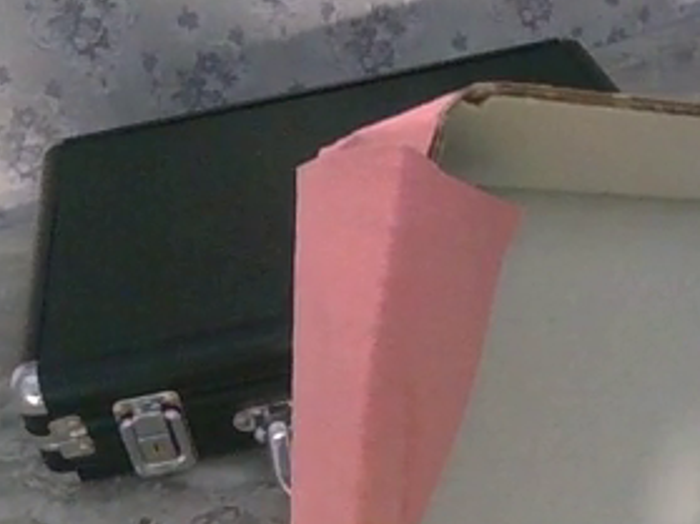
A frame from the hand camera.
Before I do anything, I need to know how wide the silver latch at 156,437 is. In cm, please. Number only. 2.6
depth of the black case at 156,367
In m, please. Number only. 0.385
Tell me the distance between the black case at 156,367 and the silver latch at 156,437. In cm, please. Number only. 3.0
